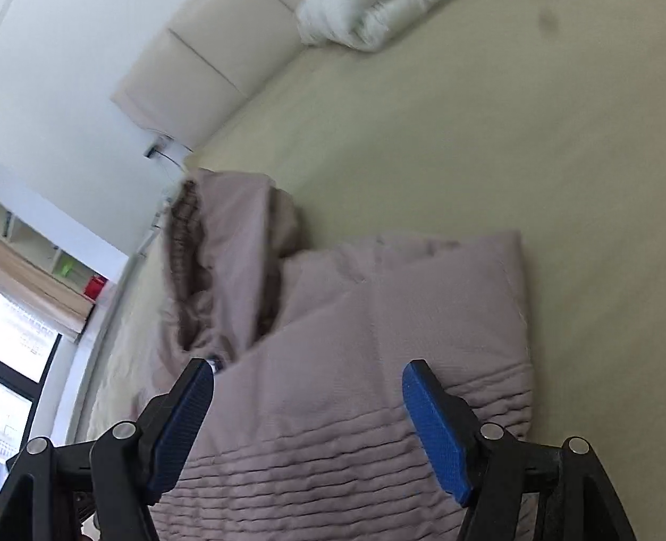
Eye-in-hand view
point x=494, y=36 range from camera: 16 in.
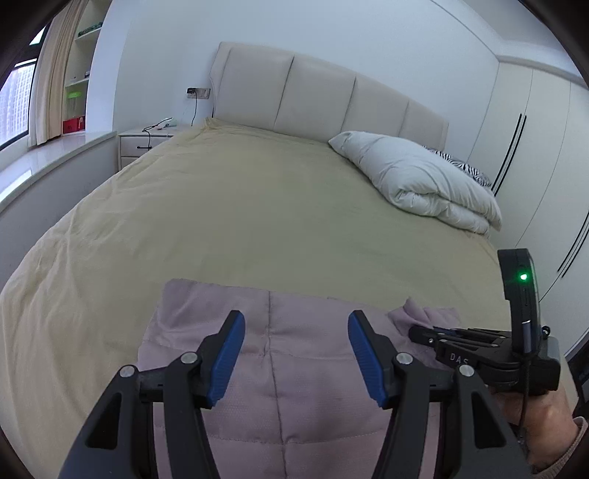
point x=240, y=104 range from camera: 48 in.
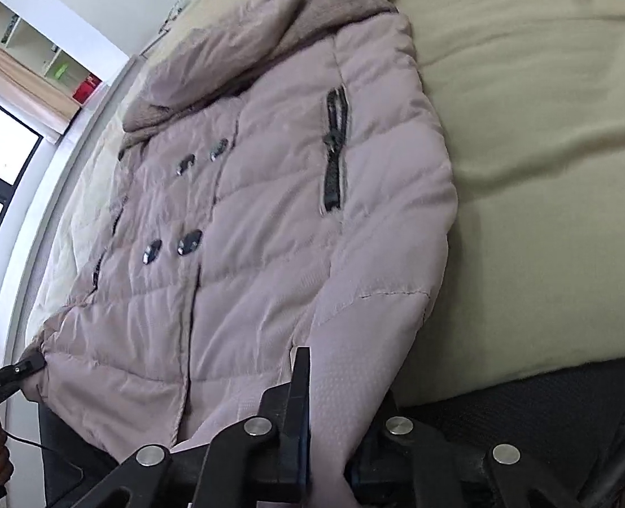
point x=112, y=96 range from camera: 70 in.
